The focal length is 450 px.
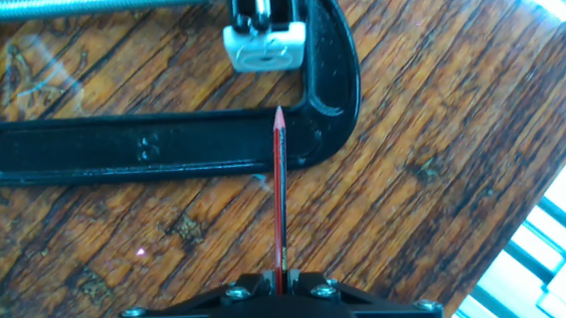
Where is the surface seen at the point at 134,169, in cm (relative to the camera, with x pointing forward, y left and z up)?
(31.9, 10.4, -0.7)

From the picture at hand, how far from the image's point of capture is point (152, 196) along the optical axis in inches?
12.97

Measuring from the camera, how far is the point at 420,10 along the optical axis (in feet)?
1.090

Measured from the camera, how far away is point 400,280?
32.4 centimetres

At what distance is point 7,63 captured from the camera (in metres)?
0.336

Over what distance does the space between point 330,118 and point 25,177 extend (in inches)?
8.45

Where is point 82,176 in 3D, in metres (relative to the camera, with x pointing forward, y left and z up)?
(0.319, 0.139, -0.012)

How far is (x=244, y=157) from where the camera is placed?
318 millimetres

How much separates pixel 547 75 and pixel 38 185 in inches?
14.81

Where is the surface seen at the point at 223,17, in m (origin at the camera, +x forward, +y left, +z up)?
(0.334, 0.044, 0.104)

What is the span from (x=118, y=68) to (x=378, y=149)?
19.9cm

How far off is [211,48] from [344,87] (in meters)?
0.102

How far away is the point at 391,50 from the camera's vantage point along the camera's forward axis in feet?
1.087

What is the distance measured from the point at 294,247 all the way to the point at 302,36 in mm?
152

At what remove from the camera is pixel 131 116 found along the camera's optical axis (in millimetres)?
317

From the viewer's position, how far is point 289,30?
247mm

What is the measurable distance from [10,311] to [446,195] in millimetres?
322

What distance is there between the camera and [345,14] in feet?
1.094
